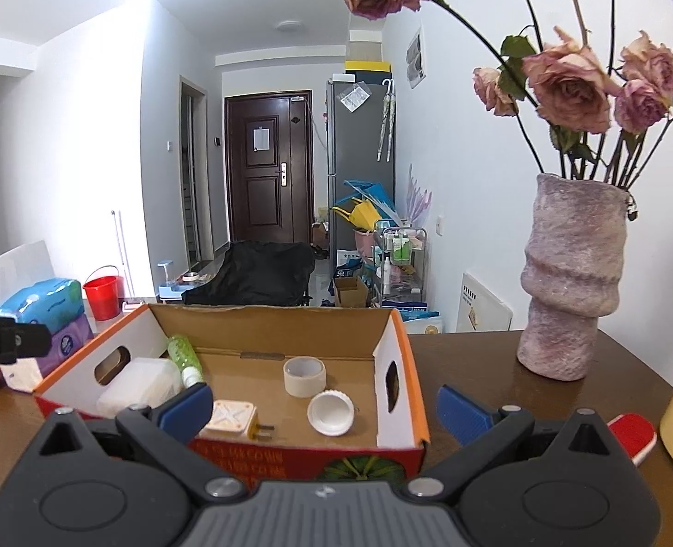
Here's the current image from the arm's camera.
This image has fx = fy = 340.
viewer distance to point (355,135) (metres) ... 2.72
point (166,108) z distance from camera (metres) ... 2.58
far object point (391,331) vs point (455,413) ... point (391,331)
